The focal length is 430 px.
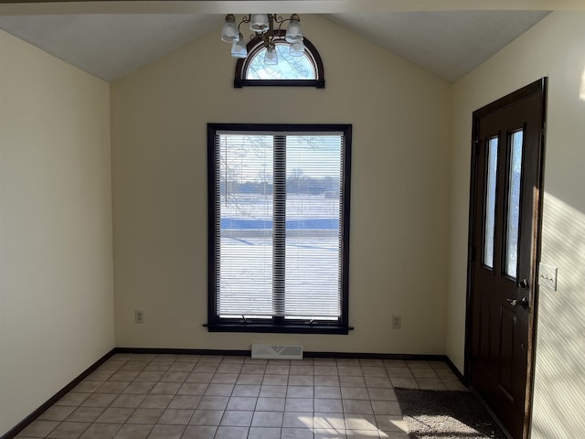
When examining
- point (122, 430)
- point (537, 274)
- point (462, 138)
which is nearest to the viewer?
point (537, 274)

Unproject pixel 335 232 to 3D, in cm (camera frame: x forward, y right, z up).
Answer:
(389, 39, -12)

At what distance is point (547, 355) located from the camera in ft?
7.13

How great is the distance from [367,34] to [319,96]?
25.1 inches

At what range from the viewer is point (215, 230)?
154 inches

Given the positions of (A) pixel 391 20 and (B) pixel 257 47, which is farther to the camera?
(B) pixel 257 47

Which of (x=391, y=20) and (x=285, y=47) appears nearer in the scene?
(x=391, y=20)

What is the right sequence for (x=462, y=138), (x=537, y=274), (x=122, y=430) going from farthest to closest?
(x=462, y=138)
(x=122, y=430)
(x=537, y=274)

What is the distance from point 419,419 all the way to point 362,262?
1386 millimetres

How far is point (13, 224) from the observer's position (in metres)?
2.62

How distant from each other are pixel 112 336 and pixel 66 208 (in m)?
1.40

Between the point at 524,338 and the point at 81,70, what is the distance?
3.63m

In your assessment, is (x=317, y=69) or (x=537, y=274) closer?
(x=537, y=274)

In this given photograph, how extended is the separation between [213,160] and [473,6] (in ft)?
8.50

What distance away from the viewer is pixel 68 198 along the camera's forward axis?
321 cm

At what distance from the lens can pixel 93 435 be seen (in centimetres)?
268

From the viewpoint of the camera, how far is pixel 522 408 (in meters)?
2.45

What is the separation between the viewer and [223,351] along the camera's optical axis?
157 inches

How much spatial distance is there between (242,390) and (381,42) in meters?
3.03

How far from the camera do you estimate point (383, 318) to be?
3.90 metres

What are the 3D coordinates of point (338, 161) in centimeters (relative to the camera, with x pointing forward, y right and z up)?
(385, 41, 52)

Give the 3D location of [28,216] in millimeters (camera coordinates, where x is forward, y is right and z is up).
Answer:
(2760, -1691, 21)

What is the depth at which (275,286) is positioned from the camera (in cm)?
396
